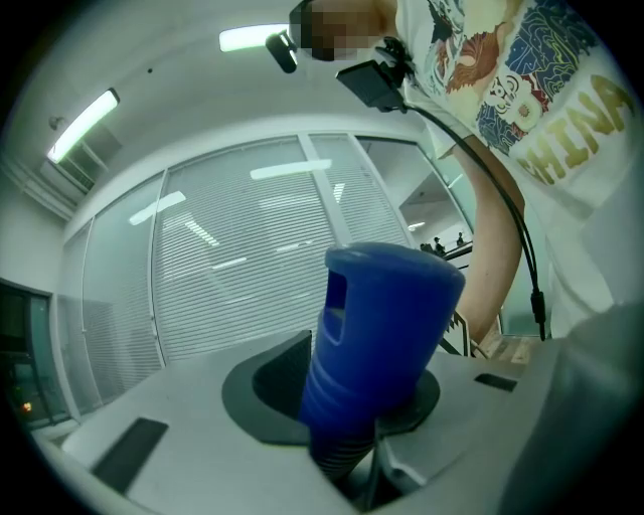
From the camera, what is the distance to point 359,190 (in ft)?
3.427

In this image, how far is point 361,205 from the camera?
1009 millimetres

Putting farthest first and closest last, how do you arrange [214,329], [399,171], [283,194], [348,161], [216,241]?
[399,171] > [348,161] > [283,194] > [216,241] > [214,329]

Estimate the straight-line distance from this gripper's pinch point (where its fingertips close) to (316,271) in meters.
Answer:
0.726

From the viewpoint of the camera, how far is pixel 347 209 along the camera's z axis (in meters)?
0.978

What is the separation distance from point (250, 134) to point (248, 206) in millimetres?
828

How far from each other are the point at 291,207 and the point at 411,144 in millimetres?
1734

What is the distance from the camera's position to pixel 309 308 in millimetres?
771

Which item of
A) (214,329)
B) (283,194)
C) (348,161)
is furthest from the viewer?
(348,161)

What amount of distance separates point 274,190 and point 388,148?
9.101ft

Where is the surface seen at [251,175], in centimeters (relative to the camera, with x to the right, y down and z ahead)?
(-55.1, -60.8, 93.9)

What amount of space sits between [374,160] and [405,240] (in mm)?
2864

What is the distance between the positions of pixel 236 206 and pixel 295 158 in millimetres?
588

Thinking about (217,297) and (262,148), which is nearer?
(217,297)

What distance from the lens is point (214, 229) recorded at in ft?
2.598

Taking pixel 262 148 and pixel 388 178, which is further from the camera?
pixel 388 178

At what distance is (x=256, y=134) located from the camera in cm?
104.8

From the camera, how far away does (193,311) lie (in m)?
0.649

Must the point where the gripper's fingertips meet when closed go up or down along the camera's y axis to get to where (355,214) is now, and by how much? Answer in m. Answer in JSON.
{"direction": "up", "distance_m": 0.356}

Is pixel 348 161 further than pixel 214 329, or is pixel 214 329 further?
pixel 348 161

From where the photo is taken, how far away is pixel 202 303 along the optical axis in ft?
2.205

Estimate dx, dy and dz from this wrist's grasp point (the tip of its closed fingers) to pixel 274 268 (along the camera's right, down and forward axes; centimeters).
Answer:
(-30.0, -0.9, 68.8)

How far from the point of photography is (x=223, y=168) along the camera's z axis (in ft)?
3.024

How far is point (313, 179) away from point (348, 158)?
41.4cm

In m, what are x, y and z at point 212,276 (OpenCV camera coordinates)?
(-0.637, 0.089, 0.722)

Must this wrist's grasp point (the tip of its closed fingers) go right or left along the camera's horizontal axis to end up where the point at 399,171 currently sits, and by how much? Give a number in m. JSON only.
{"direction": "right", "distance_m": 1.354}

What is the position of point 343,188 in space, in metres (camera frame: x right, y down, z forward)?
(0.113, -0.513, 1.024)
